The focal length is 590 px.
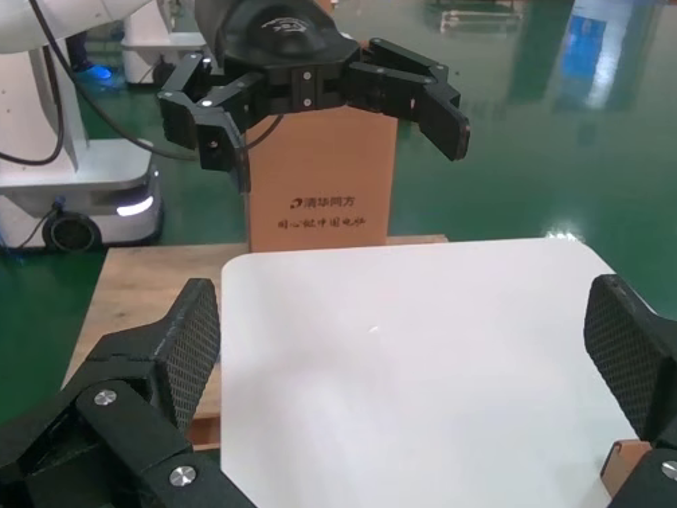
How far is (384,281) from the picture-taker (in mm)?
731

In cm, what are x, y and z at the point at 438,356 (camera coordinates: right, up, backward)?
(10.7, -10.9, -61.8)

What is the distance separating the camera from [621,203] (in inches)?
84.68

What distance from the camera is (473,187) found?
2290mm

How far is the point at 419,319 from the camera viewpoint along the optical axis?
0.669m

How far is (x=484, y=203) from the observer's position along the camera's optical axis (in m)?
2.178

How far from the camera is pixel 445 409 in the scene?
21.88 inches

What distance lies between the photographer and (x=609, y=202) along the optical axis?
215.3cm

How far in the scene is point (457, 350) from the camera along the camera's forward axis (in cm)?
62.3

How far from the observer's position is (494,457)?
0.506 metres
